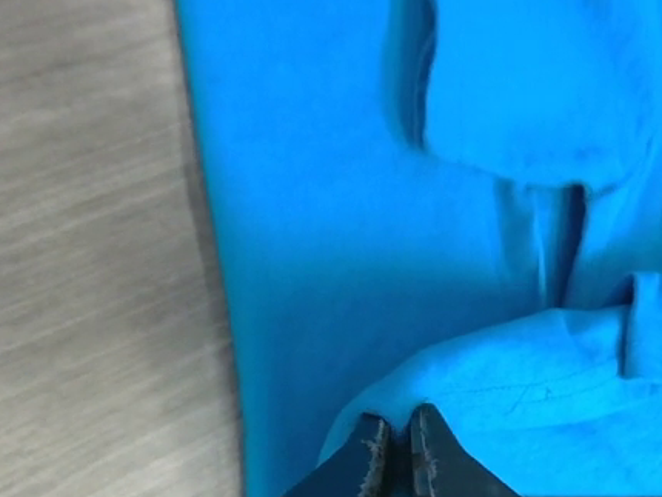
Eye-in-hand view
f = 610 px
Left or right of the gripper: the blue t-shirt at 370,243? Left.
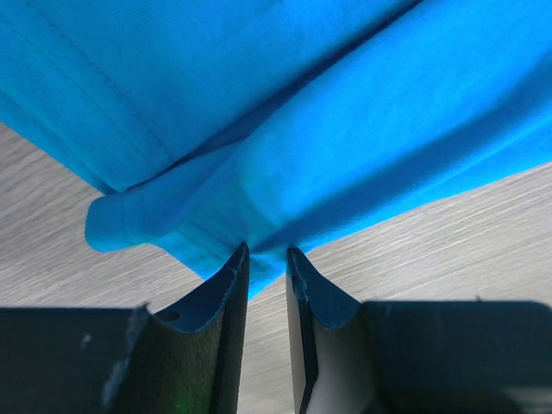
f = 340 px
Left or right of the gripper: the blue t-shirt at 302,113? Right.
